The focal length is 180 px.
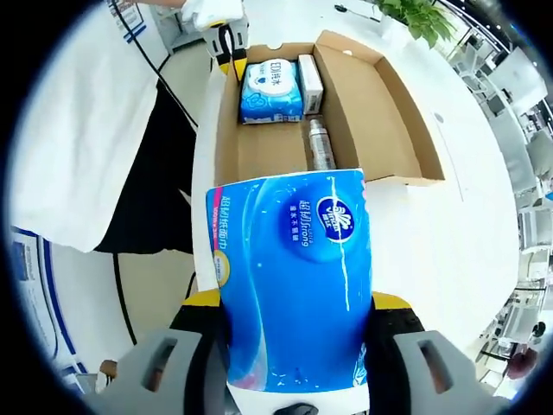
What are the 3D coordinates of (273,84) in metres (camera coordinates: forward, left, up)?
(0.241, 0.027, 0.205)

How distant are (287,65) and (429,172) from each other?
30.8 centimetres

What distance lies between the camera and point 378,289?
9.96 inches

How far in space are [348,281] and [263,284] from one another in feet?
0.133

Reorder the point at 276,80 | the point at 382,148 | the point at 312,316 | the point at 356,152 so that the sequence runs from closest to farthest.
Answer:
the point at 312,316
the point at 356,152
the point at 382,148
the point at 276,80

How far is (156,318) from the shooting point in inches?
35.40

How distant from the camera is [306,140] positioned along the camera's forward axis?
0.289 meters

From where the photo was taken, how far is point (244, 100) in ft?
0.799

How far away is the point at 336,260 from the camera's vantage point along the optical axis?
0.264 ft

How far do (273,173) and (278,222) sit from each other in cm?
20.3

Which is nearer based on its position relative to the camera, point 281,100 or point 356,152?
point 356,152

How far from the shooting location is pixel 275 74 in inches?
9.68

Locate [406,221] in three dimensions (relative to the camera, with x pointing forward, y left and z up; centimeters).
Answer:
(27.6, -20.6, -1.8)

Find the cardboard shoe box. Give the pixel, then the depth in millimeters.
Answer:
(380, 112), 235 millimeters

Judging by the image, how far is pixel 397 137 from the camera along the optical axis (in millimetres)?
236

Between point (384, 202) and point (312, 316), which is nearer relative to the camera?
point (312, 316)

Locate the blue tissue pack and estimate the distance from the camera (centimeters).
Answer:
[294, 281], 8.0 centimeters

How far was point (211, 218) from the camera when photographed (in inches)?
3.45

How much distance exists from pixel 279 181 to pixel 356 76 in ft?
0.977
